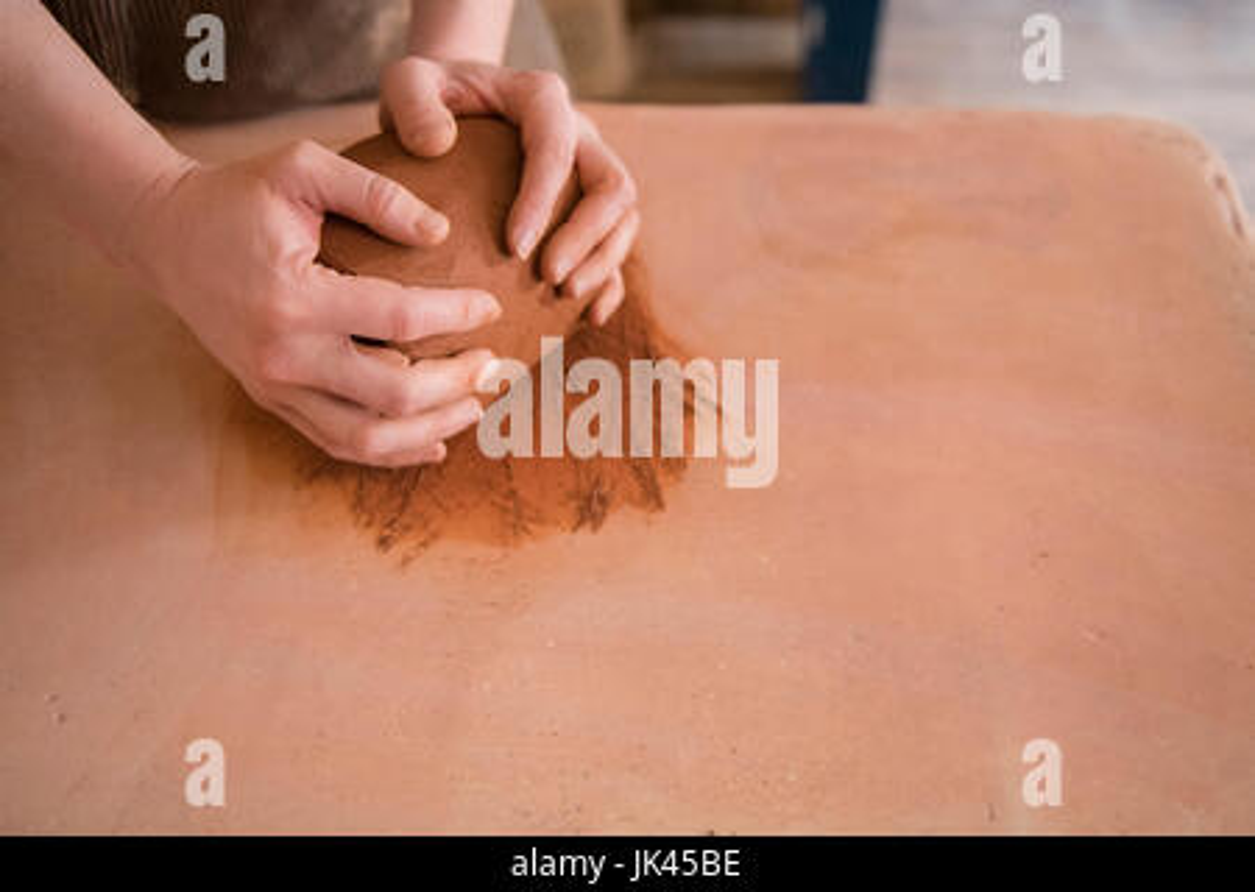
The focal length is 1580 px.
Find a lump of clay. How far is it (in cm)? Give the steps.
Position in the image: (467, 243)
Opposite edges: (383, 135), (539, 358)
Size in pixels = sqrt((539 - 383)^2 + (358 - 135)^2) = 272 px
True size ≈ 13.0 cm
Distance = focal length * true size / size in pixels = 1580 * 13.0 / 272 = 75.5 cm
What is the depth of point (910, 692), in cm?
69.8
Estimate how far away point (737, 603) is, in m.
0.728
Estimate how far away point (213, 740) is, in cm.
68.4
